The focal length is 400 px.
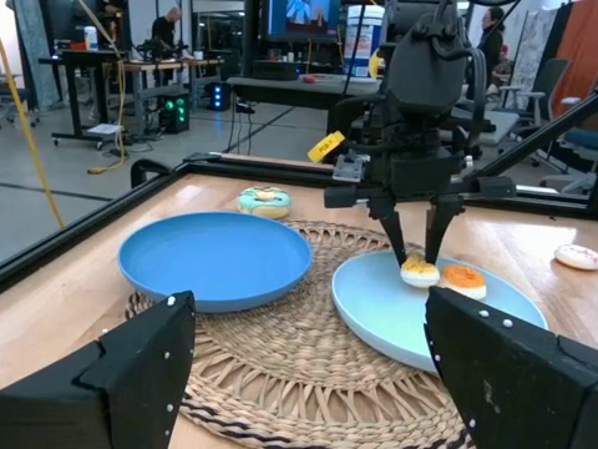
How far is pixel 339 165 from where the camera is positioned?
2.513 ft

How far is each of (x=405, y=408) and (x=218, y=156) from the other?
641 millimetres

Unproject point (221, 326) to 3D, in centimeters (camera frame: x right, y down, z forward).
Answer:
(-6.9, 9.0, 35.1)

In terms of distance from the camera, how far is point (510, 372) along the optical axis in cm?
7.5

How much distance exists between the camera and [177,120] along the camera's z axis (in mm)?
4229

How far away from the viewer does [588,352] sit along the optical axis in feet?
0.232

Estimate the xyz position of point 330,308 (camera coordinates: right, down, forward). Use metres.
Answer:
(0.029, 0.080, 0.388)

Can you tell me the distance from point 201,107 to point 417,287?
5.233 meters

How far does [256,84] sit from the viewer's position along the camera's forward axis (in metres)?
1.174

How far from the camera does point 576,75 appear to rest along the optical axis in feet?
10.259

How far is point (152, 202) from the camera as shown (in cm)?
61.1

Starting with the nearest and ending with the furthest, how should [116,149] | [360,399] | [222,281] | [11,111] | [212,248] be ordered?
[360,399]
[222,281]
[212,248]
[116,149]
[11,111]

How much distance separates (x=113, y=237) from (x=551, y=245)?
58.3cm

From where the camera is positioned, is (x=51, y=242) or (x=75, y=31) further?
(x=75, y=31)

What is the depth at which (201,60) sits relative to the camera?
4041 mm

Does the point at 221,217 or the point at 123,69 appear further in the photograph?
the point at 123,69

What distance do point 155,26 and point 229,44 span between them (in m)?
0.892

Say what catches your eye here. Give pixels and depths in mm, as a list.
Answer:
- yellow donut (419, 271): 410 mm
- orange donut (465, 277): 412 mm
